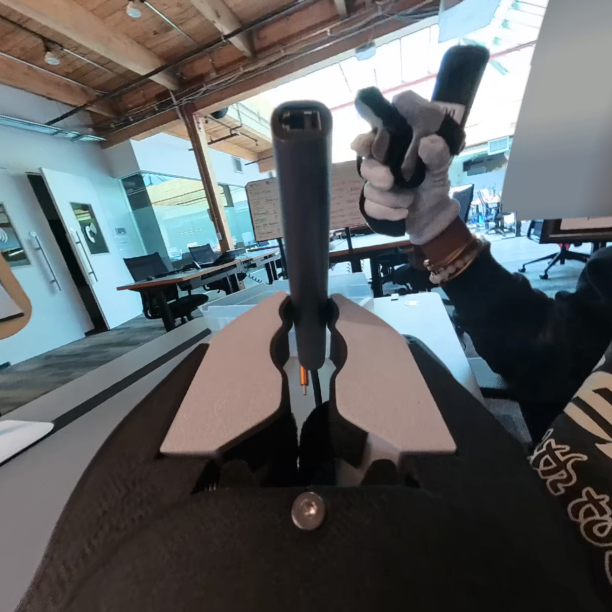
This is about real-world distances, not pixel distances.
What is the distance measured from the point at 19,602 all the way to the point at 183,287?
2532 millimetres

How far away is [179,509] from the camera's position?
1.91 inches

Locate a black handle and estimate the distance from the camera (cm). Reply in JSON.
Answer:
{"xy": [458, 83], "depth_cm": 29.2}

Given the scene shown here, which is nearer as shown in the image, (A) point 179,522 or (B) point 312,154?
(A) point 179,522

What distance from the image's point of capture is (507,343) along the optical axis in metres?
0.34

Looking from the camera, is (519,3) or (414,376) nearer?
(414,376)

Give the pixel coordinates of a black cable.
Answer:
(317, 388)

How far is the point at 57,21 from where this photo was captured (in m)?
2.79

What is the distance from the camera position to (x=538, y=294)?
33.6 cm

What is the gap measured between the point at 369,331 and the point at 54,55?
16.695ft

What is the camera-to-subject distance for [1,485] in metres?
0.32

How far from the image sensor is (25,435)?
16.05 inches

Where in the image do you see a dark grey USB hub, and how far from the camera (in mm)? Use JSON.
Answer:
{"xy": [303, 206], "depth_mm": 84}

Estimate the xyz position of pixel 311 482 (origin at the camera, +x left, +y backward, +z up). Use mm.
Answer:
(-5, -226, -146)

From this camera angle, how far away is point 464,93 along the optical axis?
29.4 centimetres

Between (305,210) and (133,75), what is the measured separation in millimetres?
5786

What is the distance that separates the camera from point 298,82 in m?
4.55

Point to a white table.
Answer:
(423,330)

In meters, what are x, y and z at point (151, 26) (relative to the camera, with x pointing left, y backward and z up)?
(1.780, -3.435, 3.209)

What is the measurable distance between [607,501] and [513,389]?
0.653 feet

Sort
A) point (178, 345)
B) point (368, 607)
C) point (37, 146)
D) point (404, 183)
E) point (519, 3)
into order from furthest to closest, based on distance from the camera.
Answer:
point (37, 146) > point (519, 3) > point (178, 345) > point (404, 183) > point (368, 607)
